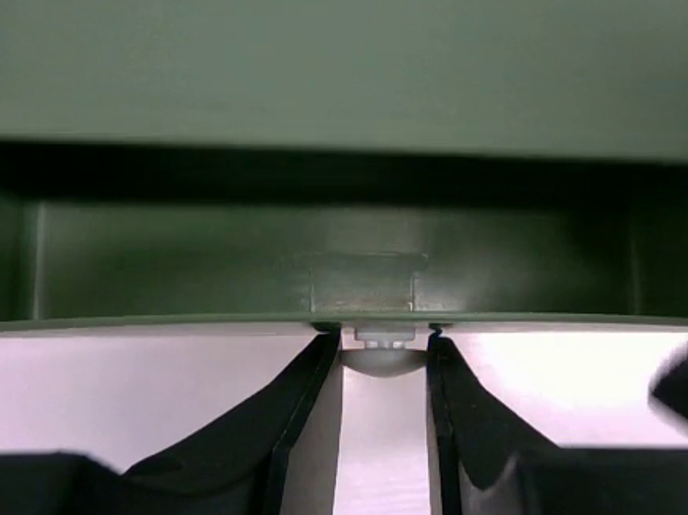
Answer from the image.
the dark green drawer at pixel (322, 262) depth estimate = 18.1 centimetres
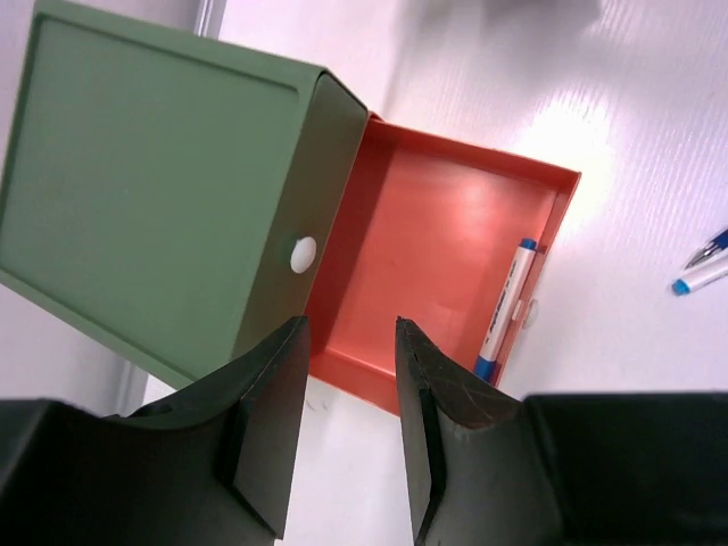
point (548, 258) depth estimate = 38.0 centimetres
